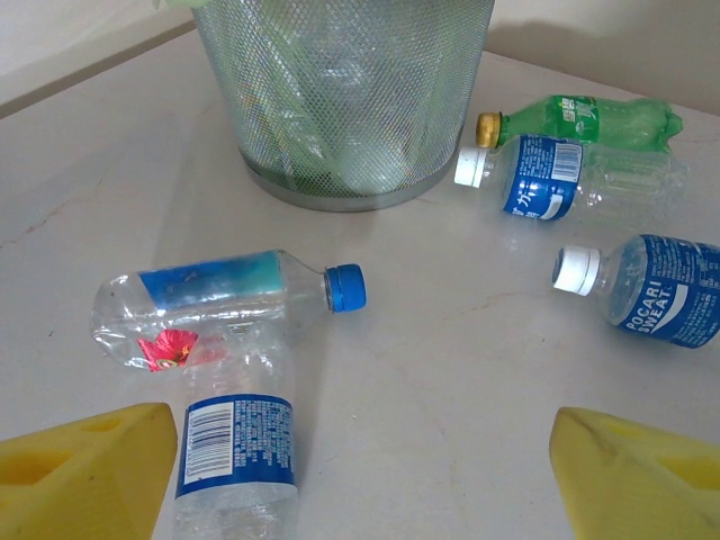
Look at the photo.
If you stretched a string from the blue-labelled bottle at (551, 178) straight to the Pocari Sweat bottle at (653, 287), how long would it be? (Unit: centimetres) about 10.5 centimetres
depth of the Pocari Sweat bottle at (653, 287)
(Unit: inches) about 9.9 inches
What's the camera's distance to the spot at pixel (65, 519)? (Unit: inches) about 2.4 inches
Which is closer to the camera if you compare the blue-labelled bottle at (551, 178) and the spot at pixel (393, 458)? the spot at pixel (393, 458)
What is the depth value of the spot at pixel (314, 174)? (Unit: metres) about 0.353 metres
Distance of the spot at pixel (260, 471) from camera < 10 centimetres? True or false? false
